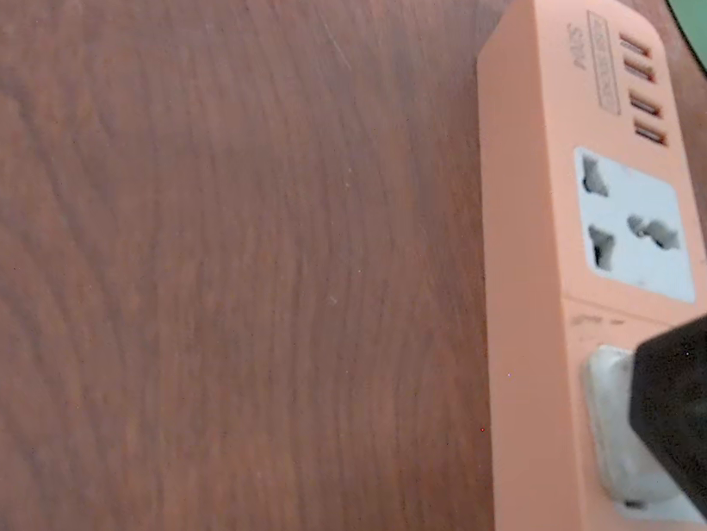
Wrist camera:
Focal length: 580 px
1. How far is the spot at x=396, y=269 from where the picture was taken in meters? Leave out the unit.
0.14
2. Find the depth of the spot at x=286, y=4. (in meters) Leave out the unit.
0.16
3. Which is the closer of the two, the spot at x=554, y=73 or the spot at x=28, y=160?
spot at x=28, y=160
4. Depth estimate for the spot at x=679, y=374, please. (in meters) Leave out the unit.
0.08
5. How far away does the spot at x=586, y=162 sit from the point where this was shot in meters? Leave out the unit.
0.13
6. What's the distance from my viewpoint to the spot at x=69, y=222 in meters? Leave out the unit.
0.12
